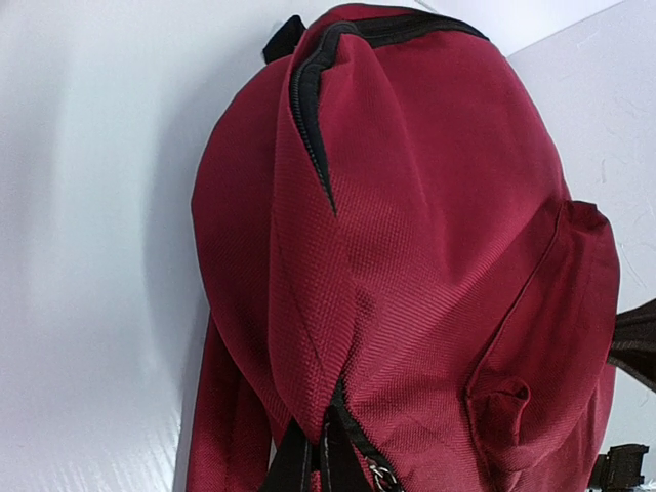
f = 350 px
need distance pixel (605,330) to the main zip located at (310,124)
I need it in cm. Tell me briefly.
About 20.2 centimetres, straight-line.
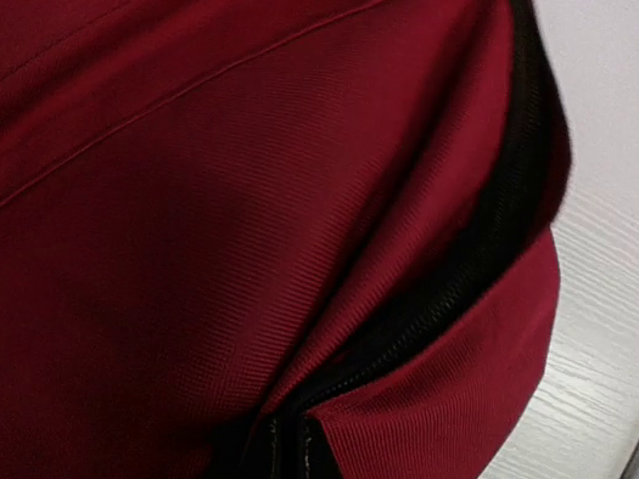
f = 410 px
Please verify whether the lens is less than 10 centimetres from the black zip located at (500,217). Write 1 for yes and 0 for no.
0
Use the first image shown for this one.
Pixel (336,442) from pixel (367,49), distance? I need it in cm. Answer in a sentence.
That's roughly 16.8 centimetres.
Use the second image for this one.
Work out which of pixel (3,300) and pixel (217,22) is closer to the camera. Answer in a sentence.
That's pixel (3,300).
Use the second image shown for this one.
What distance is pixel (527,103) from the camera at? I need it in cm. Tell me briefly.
Estimated at 18.9 centimetres.
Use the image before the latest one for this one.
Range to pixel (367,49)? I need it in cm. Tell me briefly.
15.7 centimetres from the camera.
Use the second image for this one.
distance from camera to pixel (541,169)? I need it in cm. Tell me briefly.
Maybe 18.5 centimetres.
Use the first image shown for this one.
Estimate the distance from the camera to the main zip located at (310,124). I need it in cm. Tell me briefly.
Roughly 11.5 centimetres.
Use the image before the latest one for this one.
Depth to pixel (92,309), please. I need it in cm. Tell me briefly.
About 12.6 centimetres from the camera.
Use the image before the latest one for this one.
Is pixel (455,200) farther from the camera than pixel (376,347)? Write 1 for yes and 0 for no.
1
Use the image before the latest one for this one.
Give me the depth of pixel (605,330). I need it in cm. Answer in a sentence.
I'd say 15.5 centimetres.
